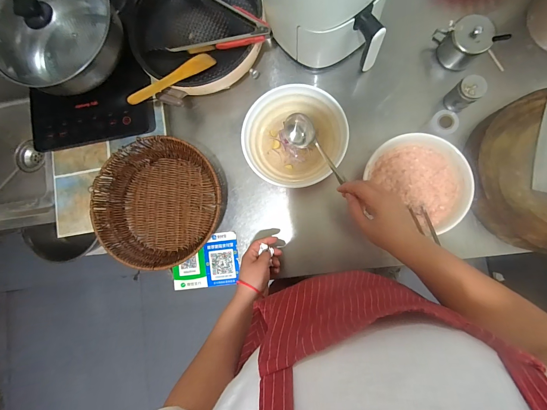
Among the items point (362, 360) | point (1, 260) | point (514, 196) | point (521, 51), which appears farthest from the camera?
point (1, 260)

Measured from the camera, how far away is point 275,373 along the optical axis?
0.771 ft

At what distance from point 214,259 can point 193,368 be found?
25.8 cm

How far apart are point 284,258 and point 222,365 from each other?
315 mm

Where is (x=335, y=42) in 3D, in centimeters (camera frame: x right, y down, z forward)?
(13.1, -34.6, 58.3)

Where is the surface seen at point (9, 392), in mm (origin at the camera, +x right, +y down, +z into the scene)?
(-1367, 970, 1418)

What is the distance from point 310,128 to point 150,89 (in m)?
0.341

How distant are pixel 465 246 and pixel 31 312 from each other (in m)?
1.960

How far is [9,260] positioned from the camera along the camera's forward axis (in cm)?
140.2

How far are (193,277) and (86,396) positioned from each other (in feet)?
4.534

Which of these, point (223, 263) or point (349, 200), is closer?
point (349, 200)

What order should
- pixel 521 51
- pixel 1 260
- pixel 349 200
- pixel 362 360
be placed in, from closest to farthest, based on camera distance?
pixel 362 360
pixel 349 200
pixel 521 51
pixel 1 260

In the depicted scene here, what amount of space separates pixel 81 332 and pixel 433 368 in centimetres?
180.9

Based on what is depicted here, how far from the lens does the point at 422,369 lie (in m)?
0.209

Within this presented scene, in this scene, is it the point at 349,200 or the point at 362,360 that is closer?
the point at 362,360

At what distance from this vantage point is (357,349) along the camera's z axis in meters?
0.237

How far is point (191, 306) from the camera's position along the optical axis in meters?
1.490

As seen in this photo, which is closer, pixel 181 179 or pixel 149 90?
pixel 149 90

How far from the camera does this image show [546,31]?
1.859 feet

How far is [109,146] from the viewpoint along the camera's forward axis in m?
0.680

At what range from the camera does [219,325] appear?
448 mm

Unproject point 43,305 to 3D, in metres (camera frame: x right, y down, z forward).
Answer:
(-1.223, 0.535, 1.459)

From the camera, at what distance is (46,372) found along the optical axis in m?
1.443
